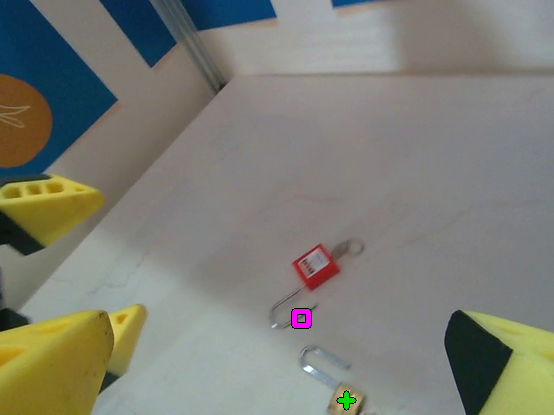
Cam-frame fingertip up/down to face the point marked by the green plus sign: Down
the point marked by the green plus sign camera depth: 12.5 inches
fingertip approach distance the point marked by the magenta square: 9.0 inches
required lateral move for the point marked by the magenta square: Right
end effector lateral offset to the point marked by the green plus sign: 2.5 inches right
